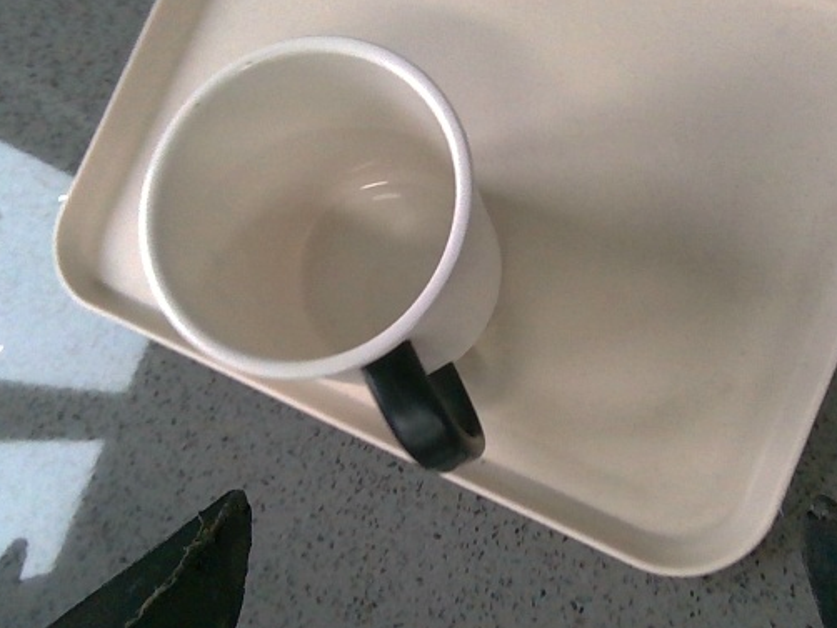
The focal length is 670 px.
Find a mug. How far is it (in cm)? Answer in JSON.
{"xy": [314, 209], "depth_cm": 25.5}
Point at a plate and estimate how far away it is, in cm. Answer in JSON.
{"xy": [739, 290], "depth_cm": 23.9}
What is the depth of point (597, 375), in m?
0.244
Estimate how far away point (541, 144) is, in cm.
25.9
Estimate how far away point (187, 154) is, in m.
0.188
